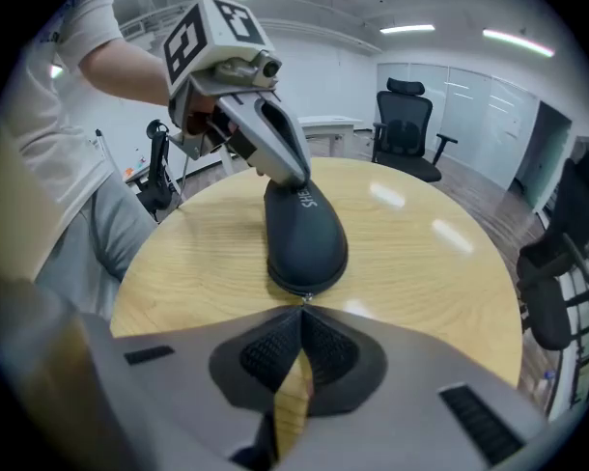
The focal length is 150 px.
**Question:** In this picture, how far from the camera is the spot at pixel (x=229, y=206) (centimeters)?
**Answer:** The spot at pixel (x=229, y=206) sits about 24.2 cm away.

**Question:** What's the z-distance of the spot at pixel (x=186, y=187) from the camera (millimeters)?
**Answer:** 2106 mm from the camera.

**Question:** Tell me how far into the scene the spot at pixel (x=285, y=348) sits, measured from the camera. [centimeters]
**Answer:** About 8.3 cm from the camera.

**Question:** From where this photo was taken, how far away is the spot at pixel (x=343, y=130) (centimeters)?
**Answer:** Roughly 65.9 cm.

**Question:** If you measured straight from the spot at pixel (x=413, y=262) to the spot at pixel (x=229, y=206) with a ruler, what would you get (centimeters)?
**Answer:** Straight line: 28.0 cm.

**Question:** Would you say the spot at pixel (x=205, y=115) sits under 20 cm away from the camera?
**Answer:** yes

